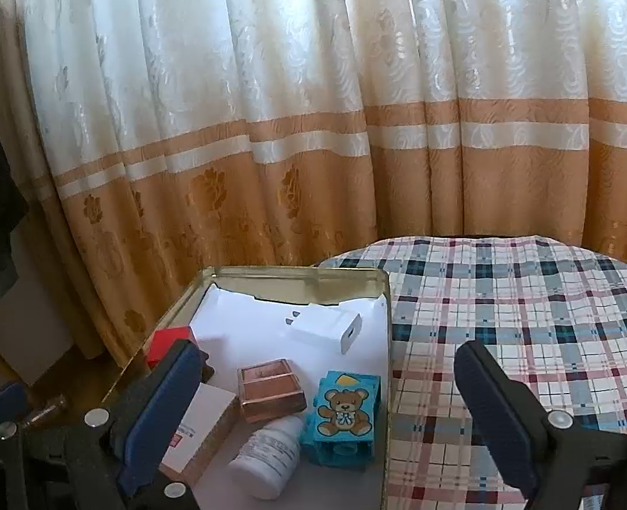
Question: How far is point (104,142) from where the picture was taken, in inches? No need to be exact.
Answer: Point (104,142) sits about 28 inches away.

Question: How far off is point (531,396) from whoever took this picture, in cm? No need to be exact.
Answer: 7 centimeters.

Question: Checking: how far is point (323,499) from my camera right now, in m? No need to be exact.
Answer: It's 0.19 meters away.

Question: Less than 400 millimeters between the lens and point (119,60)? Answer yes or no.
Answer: no

